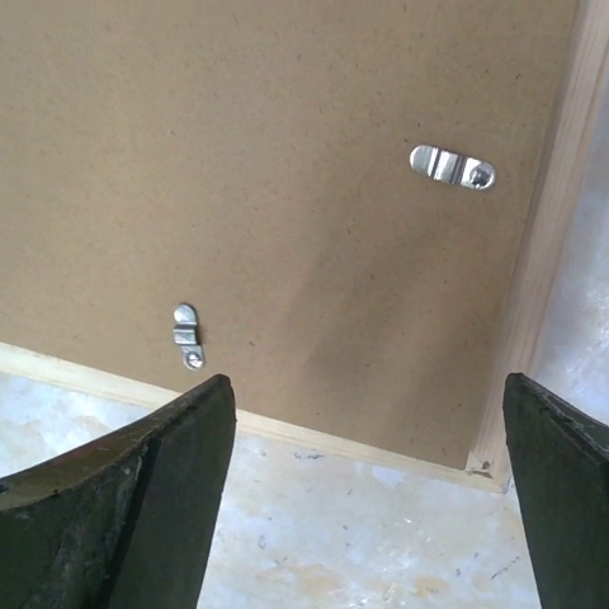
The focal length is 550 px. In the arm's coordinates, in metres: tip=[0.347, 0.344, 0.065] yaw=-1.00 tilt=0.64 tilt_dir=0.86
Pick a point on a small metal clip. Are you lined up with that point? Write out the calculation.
Small metal clip: pixel (452, 168)
Where the gripper would land if it went straight down: (384, 358)
Gap right in the image ≈ 0.018 m
Gap up in the image ≈ 0.056 m
Image right, in the arm's axes = (cos(yaw), sin(yaw)) = (cos(-1.00), sin(-1.00)) = (0.540, -0.841)
Image up, in the arm's axes = (-sin(yaw), cos(yaw)) = (0.841, 0.540)
Move = gap right * image right + gap up * image up = 0.018 * (0.540, -0.841) + 0.056 * (0.841, 0.540) = (0.057, 0.015) m
Goal = tip + move = (0.347, 0.344) + (0.057, 0.015) = (0.404, 0.359) m
Length of the move = sqrt(0.057^2 + 0.015^2) = 0.059 m
Lined up (within 0.02 m)? 0.059 >= 0.02, so no
